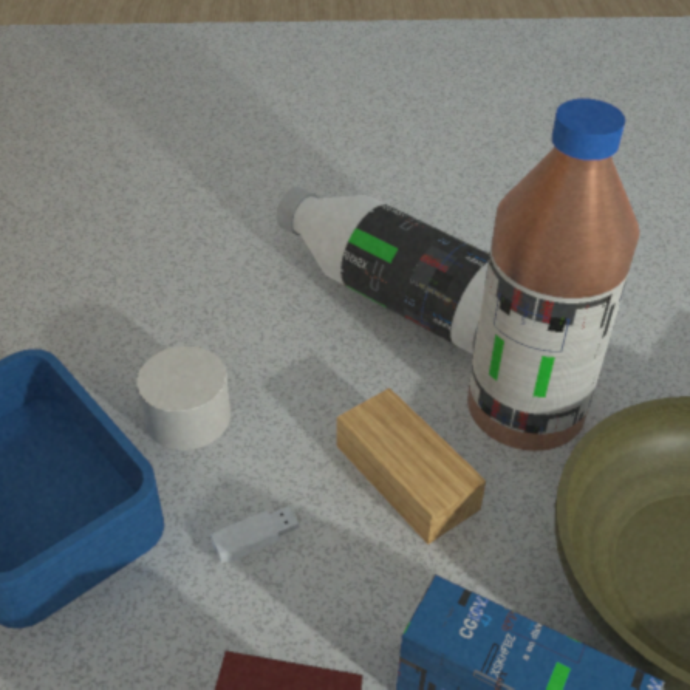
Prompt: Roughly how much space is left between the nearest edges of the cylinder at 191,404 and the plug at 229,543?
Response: 5.9 cm

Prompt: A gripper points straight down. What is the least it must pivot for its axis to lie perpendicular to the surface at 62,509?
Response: 0°

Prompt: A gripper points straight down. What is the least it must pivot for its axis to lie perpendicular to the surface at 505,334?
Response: 90°

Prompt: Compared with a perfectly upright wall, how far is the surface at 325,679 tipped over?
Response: 90°

